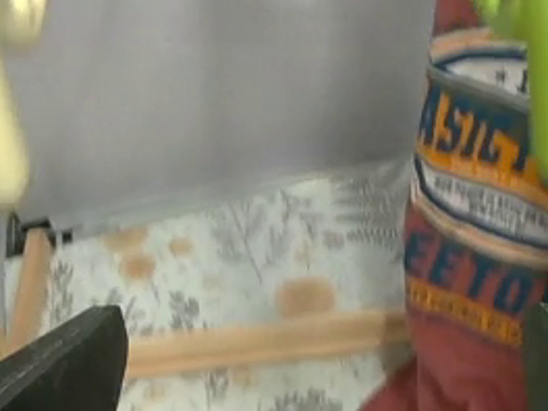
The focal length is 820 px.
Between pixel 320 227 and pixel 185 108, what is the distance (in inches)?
6.01

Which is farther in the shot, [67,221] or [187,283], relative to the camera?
[67,221]

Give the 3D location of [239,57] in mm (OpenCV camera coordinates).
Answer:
(-27, -121, 673)

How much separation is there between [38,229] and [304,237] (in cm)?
21.9

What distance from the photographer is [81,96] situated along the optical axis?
673mm

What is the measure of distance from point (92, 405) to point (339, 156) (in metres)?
0.646

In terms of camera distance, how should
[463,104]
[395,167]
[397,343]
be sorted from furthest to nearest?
1. [395,167]
2. [397,343]
3. [463,104]

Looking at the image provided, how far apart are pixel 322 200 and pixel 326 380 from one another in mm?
177

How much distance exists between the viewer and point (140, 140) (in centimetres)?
71.3

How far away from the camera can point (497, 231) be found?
45.8 cm

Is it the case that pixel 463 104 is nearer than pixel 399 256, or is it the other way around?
pixel 463 104

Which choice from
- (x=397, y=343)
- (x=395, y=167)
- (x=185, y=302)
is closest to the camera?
(x=397, y=343)

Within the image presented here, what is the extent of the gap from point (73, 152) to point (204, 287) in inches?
6.77

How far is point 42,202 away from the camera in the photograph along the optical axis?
2.433ft

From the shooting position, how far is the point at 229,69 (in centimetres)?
67.9

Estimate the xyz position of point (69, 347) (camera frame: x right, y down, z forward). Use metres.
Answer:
(-0.030, 0.021, 0.121)

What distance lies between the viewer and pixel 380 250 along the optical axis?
2.135ft

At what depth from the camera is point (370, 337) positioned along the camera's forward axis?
0.578 meters

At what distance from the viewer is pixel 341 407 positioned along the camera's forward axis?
21.94 inches

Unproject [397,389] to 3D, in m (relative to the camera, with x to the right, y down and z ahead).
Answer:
(0.084, 0.125, 0.549)

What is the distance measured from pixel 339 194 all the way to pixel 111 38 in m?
0.225

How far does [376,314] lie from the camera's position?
572 millimetres
